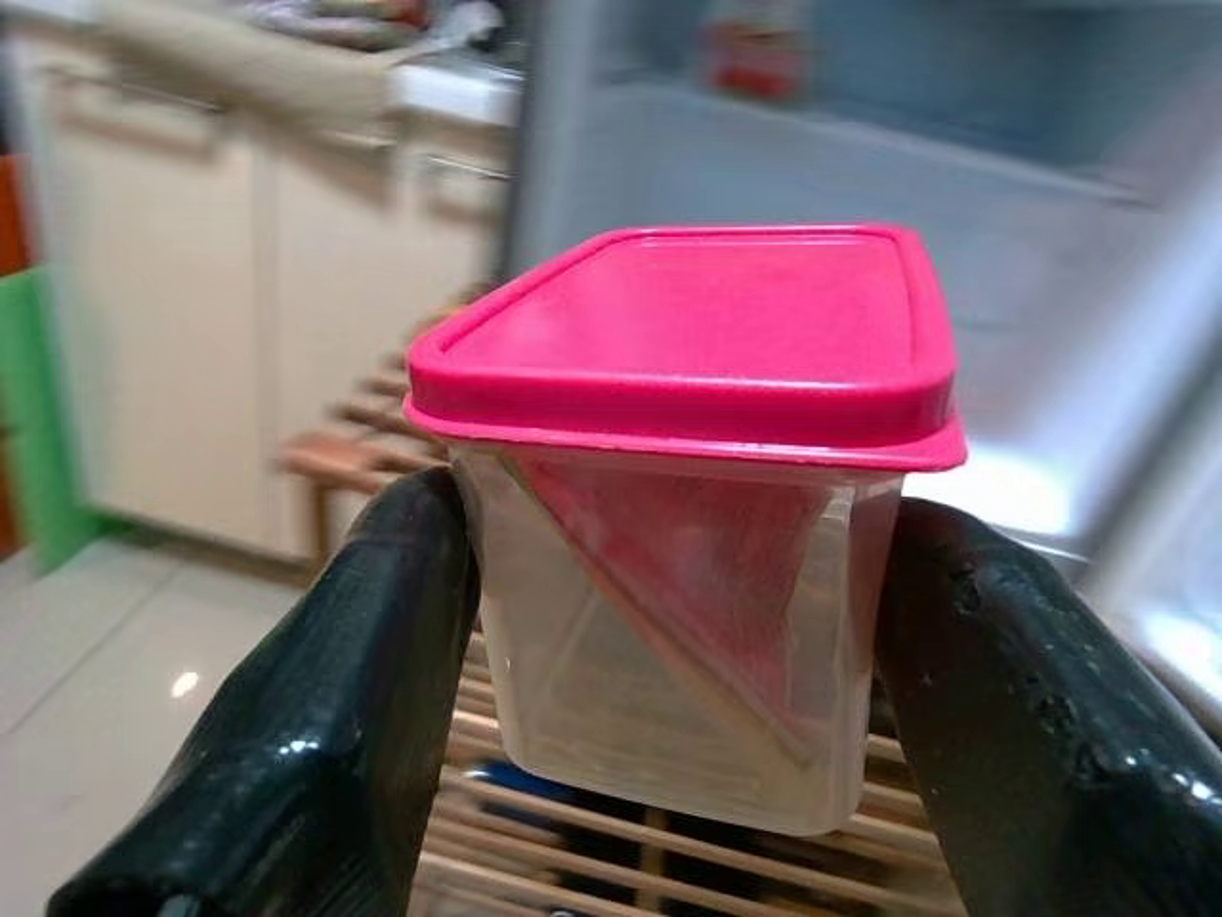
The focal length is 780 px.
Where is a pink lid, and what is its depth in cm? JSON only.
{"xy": [688, 344], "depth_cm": 8.8}
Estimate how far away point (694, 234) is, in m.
0.150
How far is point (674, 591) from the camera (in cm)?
9.4
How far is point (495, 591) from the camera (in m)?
0.102
